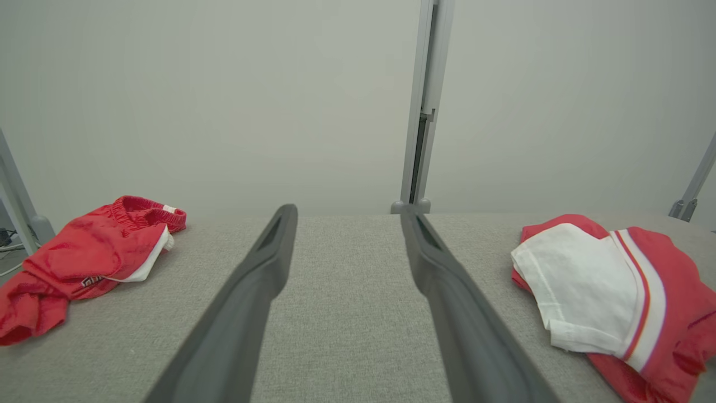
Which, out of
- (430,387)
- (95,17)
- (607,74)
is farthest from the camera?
(607,74)

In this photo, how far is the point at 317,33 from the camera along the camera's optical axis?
0.61 metres

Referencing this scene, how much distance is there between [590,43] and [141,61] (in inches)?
42.66

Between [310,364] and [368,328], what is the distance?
5.9 cm

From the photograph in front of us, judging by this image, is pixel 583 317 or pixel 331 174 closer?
pixel 583 317

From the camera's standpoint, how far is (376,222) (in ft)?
1.45

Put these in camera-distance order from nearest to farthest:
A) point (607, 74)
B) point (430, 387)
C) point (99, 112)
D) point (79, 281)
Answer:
1. point (430, 387)
2. point (79, 281)
3. point (99, 112)
4. point (607, 74)

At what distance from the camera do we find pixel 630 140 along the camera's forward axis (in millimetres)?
793

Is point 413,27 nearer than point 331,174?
Yes

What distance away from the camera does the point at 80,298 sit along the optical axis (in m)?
0.27

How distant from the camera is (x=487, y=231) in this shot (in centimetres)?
42.0

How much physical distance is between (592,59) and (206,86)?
97.5 centimetres

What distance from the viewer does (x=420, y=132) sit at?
748 millimetres

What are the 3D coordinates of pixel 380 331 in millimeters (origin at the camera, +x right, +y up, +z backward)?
(21, -123, -245)

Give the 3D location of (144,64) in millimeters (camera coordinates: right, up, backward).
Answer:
(-463, 286, -583)

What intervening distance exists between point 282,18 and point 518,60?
581 millimetres

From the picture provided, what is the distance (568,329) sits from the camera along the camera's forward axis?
0.727 feet

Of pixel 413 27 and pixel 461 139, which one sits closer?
pixel 413 27

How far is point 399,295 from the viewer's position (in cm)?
28.3

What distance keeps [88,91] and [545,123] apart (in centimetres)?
113.9

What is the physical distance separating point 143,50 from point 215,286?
23.02 inches

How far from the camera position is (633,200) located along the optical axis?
2.896ft

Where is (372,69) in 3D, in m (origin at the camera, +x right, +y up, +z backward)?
(0.040, 0.298, -0.651)
